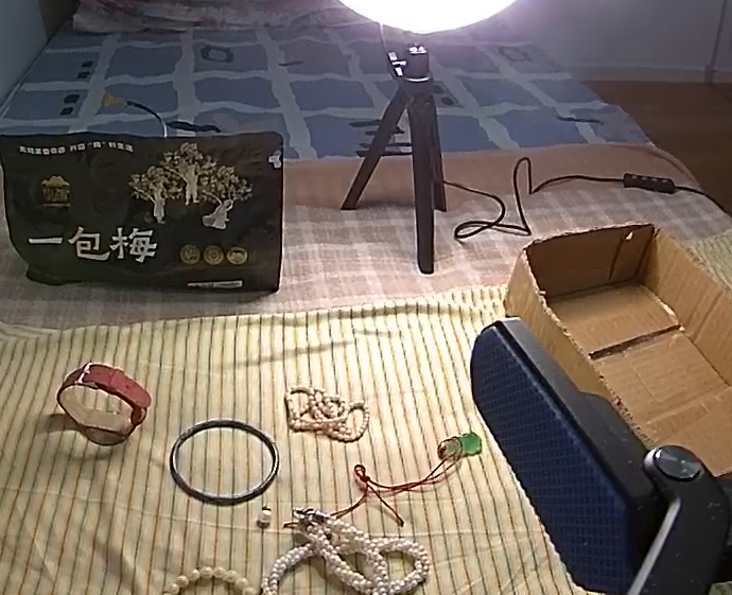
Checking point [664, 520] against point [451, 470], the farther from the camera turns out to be point [451, 470].
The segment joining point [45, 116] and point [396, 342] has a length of 65.3 centimeters.
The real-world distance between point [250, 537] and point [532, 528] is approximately 17.9 centimeters.
